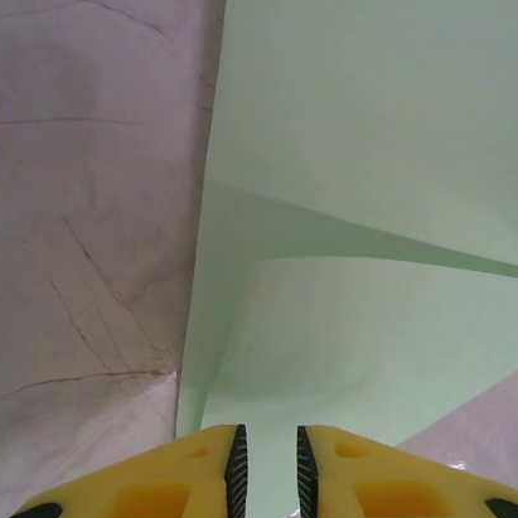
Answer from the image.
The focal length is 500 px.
Q1. Say whether I should move up or down, in my camera's view, to point at the sheet at (414, 148).
A1. up

Q2. Quick one: is the sheet at (414, 148) leftward of the tool tip?
A2. no

Q3. Give me the depth of the sheet at (414, 148). Measure in metres.
A3. 0.12

